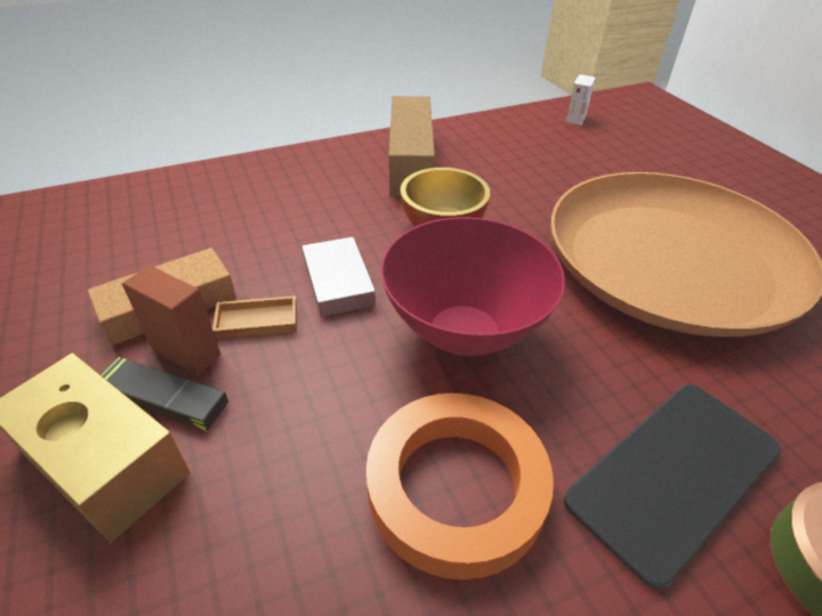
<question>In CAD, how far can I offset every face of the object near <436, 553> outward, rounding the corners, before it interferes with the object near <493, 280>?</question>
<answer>~0.03 meters</answer>
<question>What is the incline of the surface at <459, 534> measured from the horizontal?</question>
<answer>~0 deg</answer>
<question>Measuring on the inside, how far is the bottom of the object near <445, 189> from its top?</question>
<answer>~0.04 meters</answer>
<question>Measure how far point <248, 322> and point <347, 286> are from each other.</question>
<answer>~0.09 meters</answer>
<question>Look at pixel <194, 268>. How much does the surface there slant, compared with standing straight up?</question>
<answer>~90 deg</answer>
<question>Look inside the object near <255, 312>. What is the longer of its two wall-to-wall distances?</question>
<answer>~0.06 meters</answer>
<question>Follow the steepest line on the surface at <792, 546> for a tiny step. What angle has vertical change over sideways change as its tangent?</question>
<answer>~89 deg</answer>
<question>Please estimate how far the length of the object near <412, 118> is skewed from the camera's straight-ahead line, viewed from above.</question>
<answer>~1 deg</answer>
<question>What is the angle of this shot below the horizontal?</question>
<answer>~44 deg</answer>
